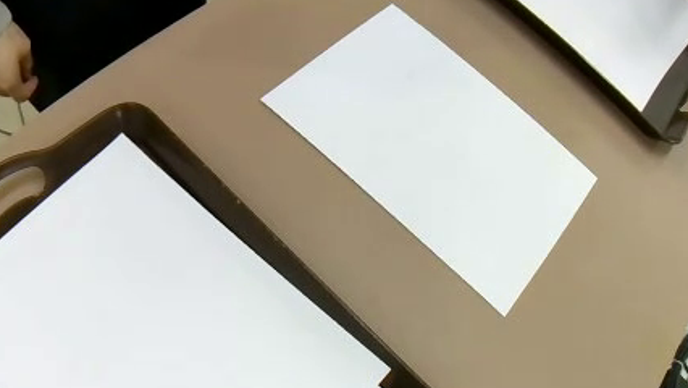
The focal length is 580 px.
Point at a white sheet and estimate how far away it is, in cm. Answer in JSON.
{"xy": [399, 112], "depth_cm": 55.3}
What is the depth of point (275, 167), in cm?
50.0
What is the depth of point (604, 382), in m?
0.503
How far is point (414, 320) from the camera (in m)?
0.480
